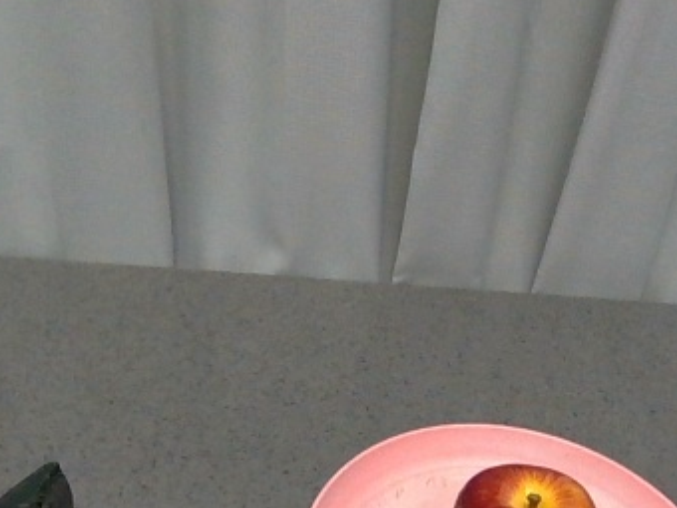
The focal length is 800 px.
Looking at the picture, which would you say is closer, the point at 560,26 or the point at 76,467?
the point at 76,467

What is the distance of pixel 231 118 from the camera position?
676mm

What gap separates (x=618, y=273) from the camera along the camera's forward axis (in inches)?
28.20

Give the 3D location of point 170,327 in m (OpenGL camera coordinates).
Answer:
(-0.137, -0.060, -0.645)

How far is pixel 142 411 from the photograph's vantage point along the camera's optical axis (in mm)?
547

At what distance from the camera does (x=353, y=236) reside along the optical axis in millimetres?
713

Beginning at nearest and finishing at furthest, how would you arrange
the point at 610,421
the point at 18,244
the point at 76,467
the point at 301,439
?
the point at 76,467 < the point at 301,439 < the point at 610,421 < the point at 18,244

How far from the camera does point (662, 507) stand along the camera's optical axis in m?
0.45

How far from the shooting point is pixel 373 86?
2.136ft

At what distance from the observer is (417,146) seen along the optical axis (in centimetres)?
66.1

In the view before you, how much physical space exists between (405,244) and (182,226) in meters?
0.20

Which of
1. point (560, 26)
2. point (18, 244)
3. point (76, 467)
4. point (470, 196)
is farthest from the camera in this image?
point (18, 244)

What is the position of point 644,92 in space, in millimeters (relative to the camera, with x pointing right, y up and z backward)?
(237, 124, -637)

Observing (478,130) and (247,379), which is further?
(478,130)

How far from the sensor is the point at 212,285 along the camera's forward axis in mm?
709

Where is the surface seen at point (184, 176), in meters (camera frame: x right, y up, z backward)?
(-0.136, 0.067, -0.710)

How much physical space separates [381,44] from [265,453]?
1.076 feet

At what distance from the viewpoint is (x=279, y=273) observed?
0.74 m

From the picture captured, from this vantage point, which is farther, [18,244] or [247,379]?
[18,244]

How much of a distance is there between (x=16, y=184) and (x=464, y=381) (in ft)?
1.40

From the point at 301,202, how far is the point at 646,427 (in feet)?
1.10

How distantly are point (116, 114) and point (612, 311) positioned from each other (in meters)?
0.46

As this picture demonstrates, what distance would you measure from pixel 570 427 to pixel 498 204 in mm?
217
